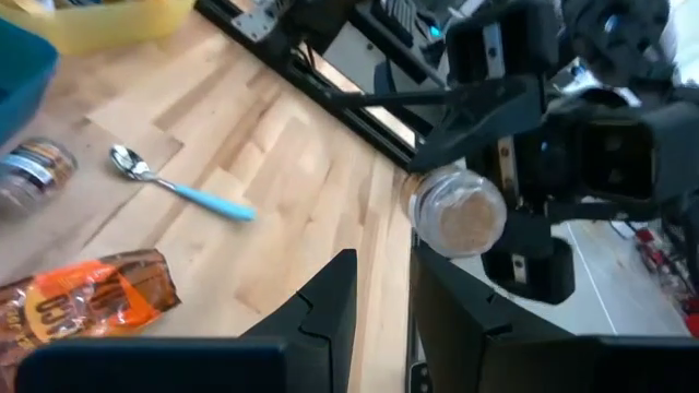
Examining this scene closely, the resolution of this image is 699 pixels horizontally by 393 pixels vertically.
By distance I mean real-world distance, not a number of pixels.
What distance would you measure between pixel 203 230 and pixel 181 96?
0.200m

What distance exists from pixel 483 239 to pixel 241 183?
13.64 inches

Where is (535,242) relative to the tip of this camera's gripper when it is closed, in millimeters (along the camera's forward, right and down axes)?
(101, 99, 7)

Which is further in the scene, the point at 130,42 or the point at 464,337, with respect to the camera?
the point at 130,42

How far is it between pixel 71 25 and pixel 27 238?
222 mm

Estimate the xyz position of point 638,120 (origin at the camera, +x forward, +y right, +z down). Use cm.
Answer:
(17.6, 14.4, -4.0)

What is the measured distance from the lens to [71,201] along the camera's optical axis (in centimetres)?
30.5

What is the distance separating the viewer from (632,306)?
398.9cm

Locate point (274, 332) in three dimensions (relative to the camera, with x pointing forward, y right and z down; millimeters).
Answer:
(59, -13, 22)

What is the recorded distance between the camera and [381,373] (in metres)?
0.407

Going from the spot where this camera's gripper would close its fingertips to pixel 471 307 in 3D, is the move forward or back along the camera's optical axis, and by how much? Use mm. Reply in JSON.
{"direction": "back", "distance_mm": 42}

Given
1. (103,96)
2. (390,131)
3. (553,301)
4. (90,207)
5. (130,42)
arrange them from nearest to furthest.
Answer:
1. (553,301)
2. (90,207)
3. (103,96)
4. (130,42)
5. (390,131)

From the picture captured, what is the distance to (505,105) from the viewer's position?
7.34 inches

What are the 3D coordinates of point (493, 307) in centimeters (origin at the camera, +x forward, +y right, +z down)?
(6.8, 2.7, 2.1)

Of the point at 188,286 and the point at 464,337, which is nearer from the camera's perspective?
the point at 464,337

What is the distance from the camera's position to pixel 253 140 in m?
0.498

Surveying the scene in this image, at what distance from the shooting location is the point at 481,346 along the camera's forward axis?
2.39 inches

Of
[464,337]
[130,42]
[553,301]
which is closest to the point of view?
[464,337]

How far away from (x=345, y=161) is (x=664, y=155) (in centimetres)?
47.6

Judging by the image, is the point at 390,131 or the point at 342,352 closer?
the point at 342,352

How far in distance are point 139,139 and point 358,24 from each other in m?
0.828

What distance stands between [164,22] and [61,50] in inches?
5.64

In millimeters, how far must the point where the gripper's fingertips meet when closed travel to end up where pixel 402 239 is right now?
489

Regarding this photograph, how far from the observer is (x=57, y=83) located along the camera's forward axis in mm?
358

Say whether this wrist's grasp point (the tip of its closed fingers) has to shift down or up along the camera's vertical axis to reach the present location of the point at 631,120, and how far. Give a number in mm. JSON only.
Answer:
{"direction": "up", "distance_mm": 59}

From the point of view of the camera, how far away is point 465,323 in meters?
0.066

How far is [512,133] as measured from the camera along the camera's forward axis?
19.1 centimetres
